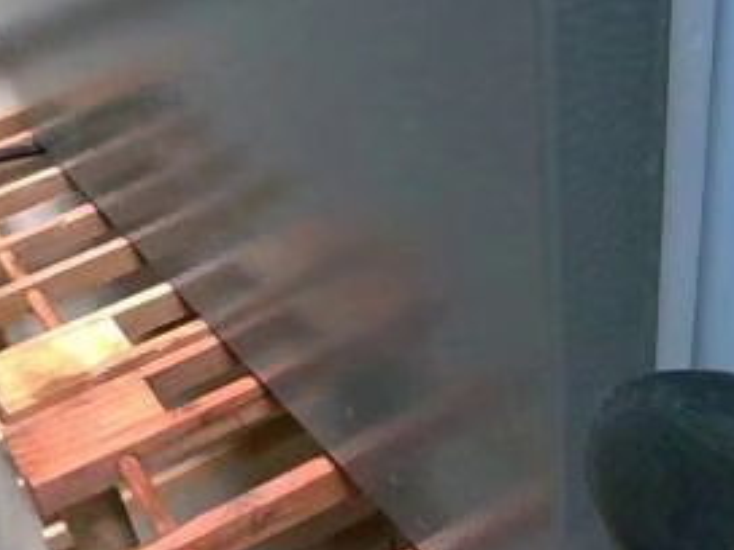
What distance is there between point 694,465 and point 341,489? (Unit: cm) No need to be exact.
Approximately 24 centimetres

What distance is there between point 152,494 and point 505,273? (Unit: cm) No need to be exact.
Approximately 17 centimetres

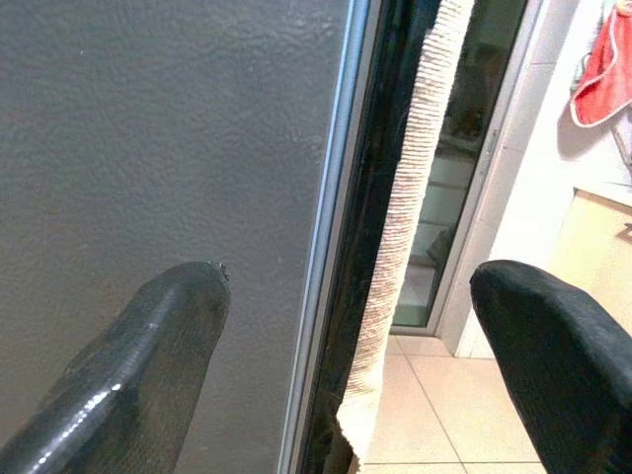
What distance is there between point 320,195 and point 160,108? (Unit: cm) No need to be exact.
Approximately 6 centimetres

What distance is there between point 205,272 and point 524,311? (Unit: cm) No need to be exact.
Approximately 7 centimetres

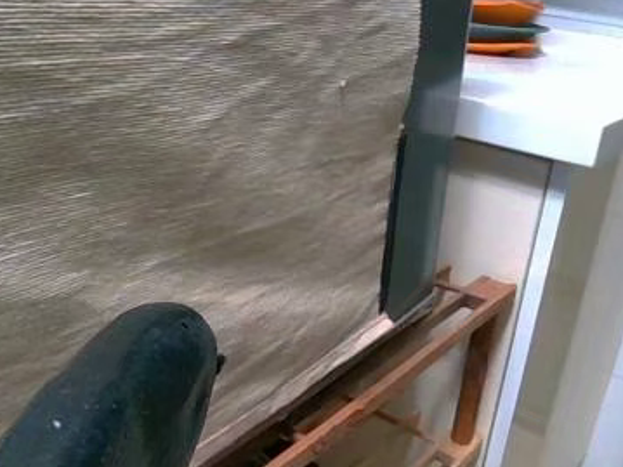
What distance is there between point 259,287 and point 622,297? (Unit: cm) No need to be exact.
Approximately 72 centimetres

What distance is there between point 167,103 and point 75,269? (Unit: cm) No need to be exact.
Approximately 7 centimetres

